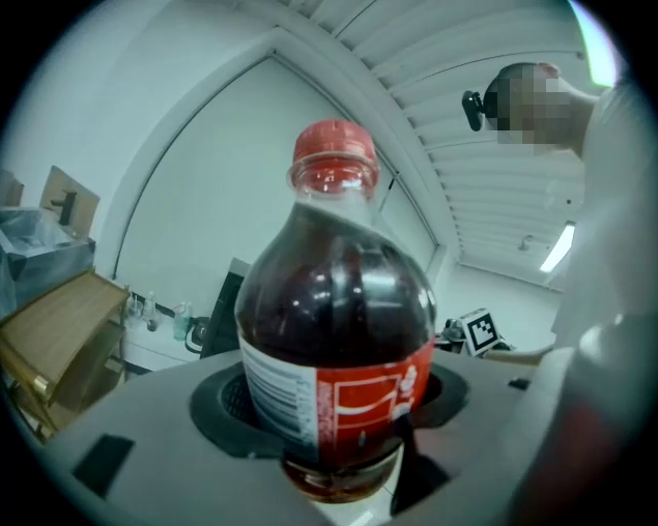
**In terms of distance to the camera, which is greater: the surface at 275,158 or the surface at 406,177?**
The surface at 406,177.

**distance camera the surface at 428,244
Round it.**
2.2 m.

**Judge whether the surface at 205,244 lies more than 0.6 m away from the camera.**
Yes.

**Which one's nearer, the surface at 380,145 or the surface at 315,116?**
The surface at 315,116.

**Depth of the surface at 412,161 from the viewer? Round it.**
1.4 m.

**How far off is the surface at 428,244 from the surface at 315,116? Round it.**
2.3 m.

